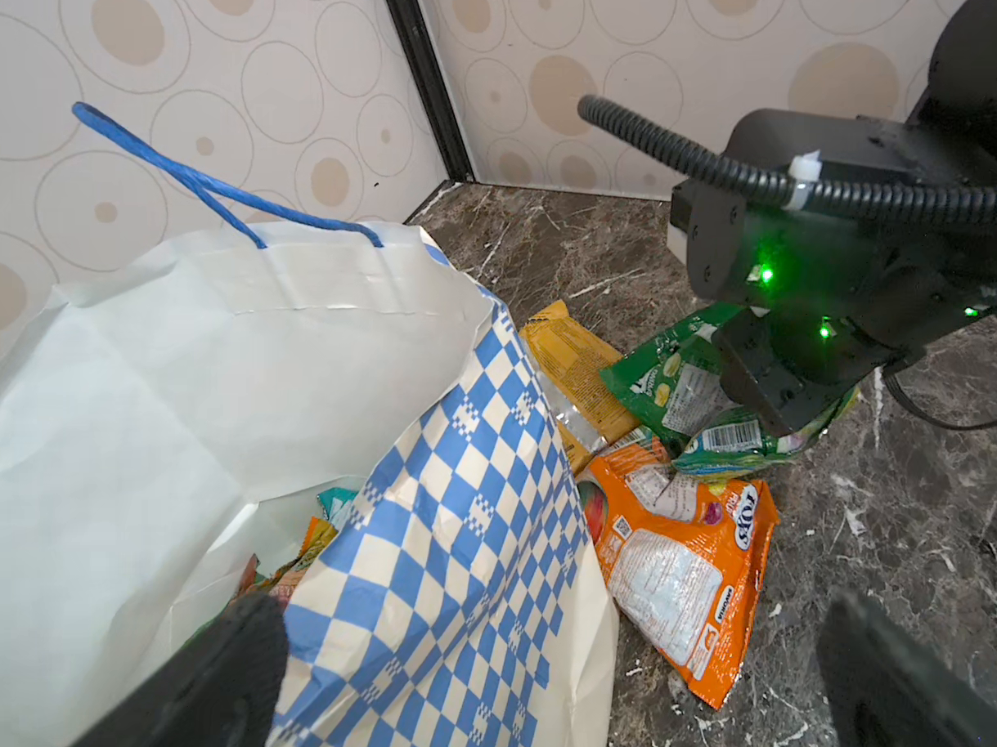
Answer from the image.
(1) Based on this wrist cam shot, is the paper bag near (31,456) left of where the TCP is now?
Solution: Yes.
(2) What distance separates the paper bag near (31,456) from the camera? (Unit: centimetres)
Solution: 28.5
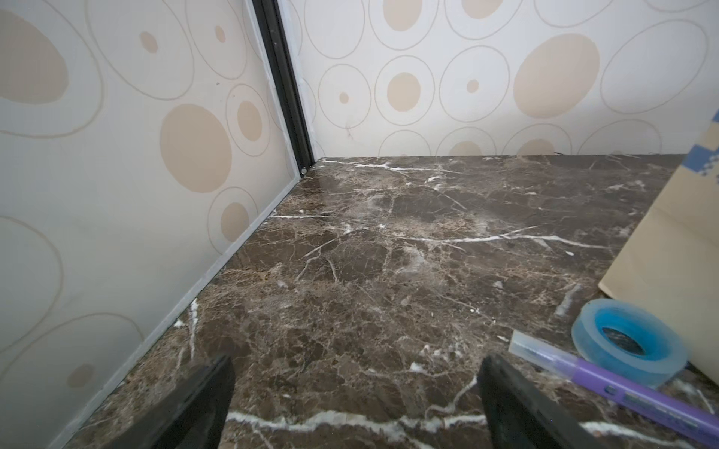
(3) Based on this wrist cam shot, is the blue tape roll near (630,342) left of where the TCP is now?
Solution: No.
(4) What distance separates the blue tape roll near (630,342) from the camera? (Unit: centimetres)
Solution: 17.3
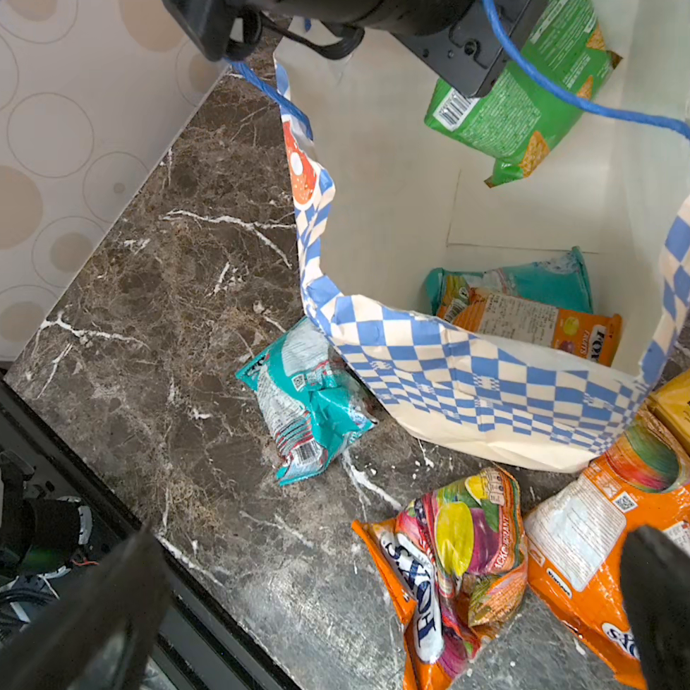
(5) Based on this wrist cam shot, is the teal packet near (522,276) left of where the TCP is now?
Solution: No.
(6) What distance separates the paper bag near (487,379) from the camera? (Unit: centimetres)
Solution: 20.5
